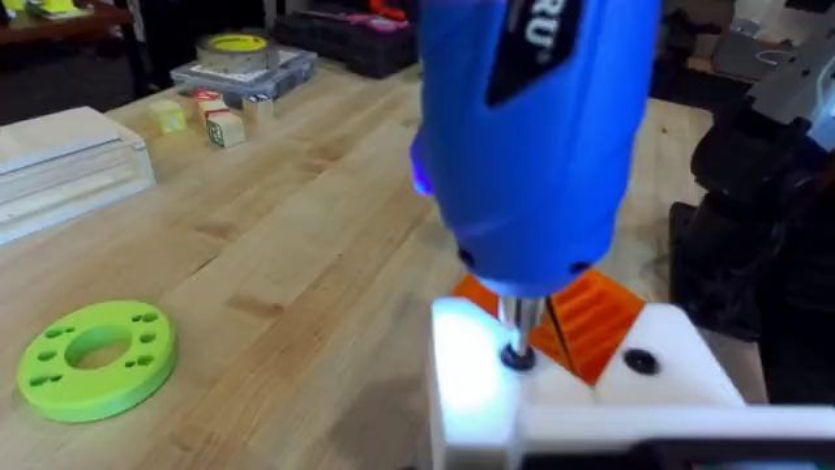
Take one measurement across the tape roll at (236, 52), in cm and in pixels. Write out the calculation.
Real span ~ 10.6 cm
Edges: (197, 54), (275, 54)
Apparent span = 275 - 197 = 78 px
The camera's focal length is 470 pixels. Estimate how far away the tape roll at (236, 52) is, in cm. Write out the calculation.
Depth = focal length * real span / apparent span = 470 * 10.6 / 78 = 63.9 cm
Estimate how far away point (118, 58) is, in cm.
311.0
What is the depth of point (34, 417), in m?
0.29
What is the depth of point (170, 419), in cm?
29.6
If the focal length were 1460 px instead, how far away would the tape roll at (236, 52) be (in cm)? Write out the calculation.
Depth = focal length * real span / apparent span = 1460 * 10.6 / 78 = 198.4 cm
